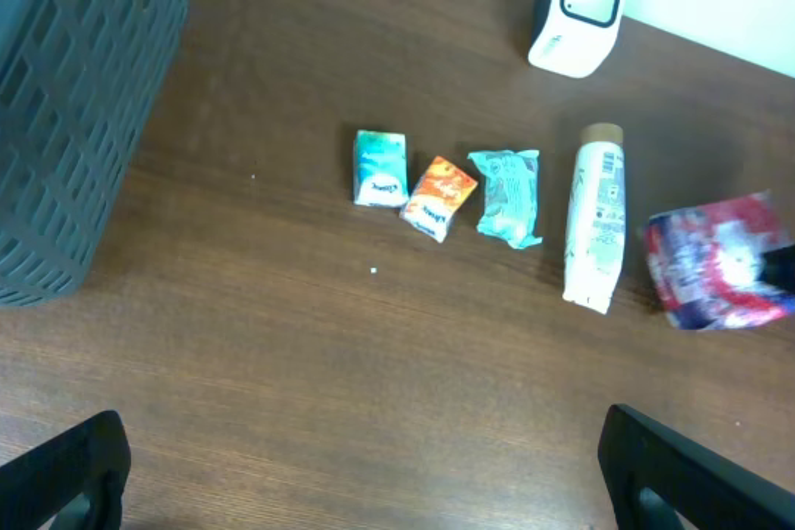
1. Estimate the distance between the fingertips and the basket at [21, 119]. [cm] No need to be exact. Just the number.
24
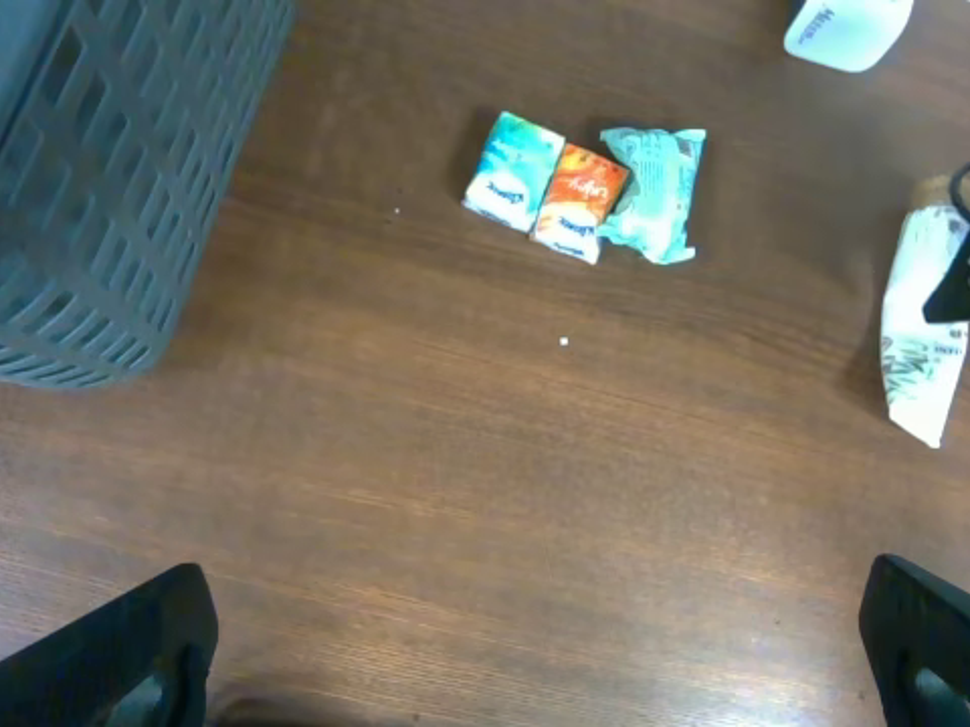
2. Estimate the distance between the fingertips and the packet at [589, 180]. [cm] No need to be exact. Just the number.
41
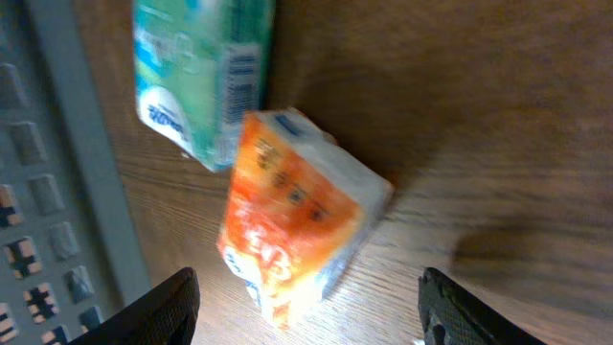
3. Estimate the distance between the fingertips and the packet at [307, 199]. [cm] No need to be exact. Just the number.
3
